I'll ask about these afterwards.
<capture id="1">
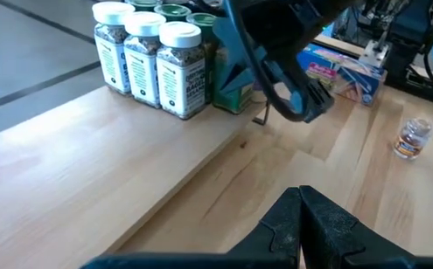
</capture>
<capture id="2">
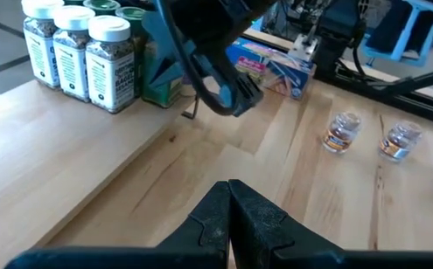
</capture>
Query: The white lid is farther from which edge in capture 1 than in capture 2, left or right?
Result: left
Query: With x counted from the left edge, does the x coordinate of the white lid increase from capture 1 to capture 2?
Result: no
